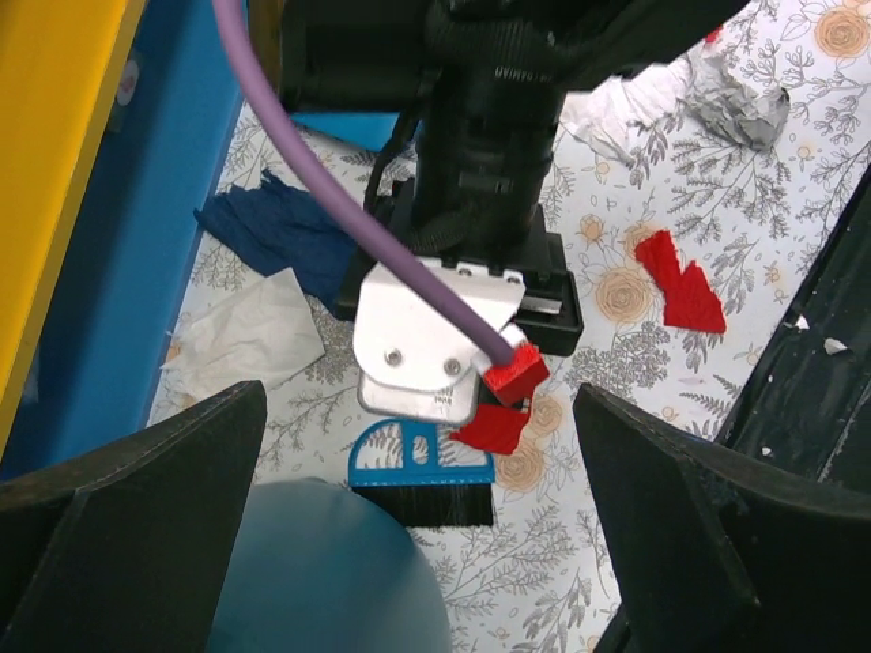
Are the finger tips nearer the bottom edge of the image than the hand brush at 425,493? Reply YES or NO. NO.
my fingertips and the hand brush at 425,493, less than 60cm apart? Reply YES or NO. YES
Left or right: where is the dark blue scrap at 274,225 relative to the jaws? From what I can see, left.
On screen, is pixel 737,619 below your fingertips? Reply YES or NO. YES.
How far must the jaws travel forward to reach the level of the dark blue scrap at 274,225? About 9.3in, forward only.
